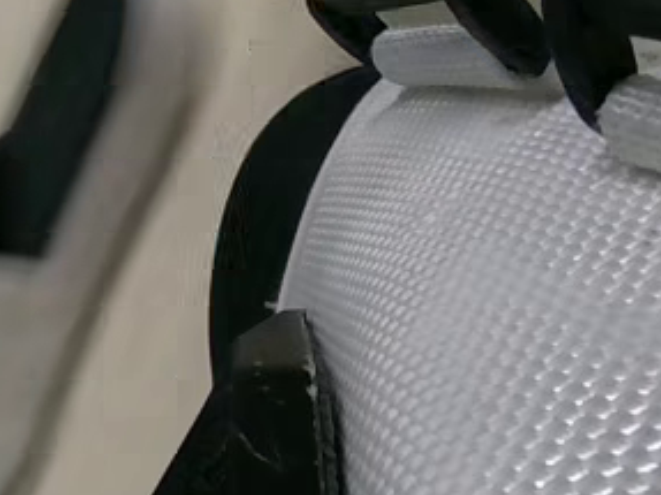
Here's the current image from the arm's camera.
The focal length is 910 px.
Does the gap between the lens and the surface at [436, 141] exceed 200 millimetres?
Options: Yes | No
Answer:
No
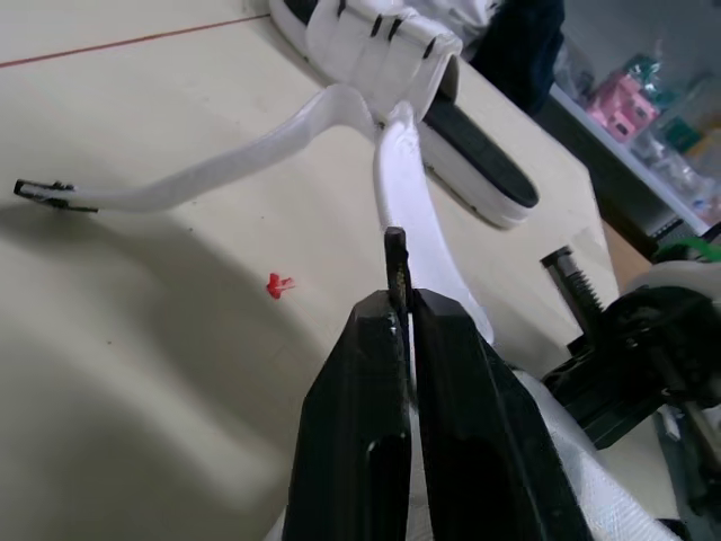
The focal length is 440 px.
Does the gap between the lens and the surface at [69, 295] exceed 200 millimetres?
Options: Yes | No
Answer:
No
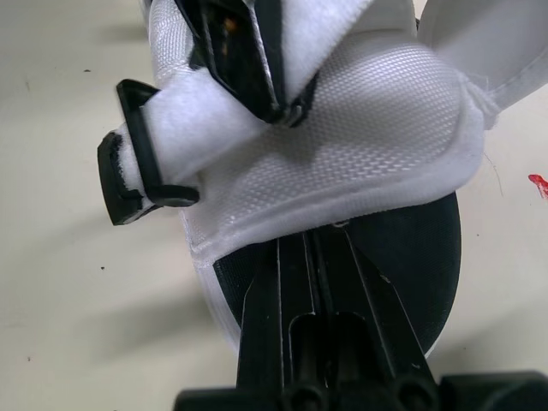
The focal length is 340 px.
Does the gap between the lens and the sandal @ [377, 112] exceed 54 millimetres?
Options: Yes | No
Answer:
Yes
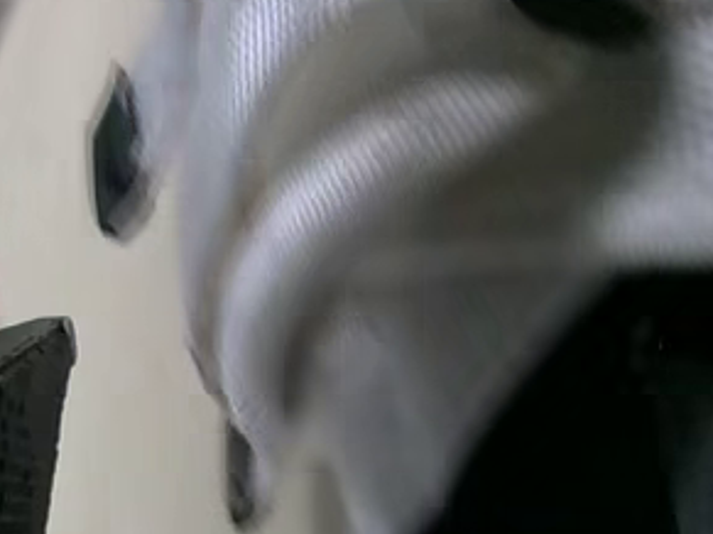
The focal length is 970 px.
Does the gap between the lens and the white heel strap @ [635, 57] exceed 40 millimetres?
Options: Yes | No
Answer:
Yes
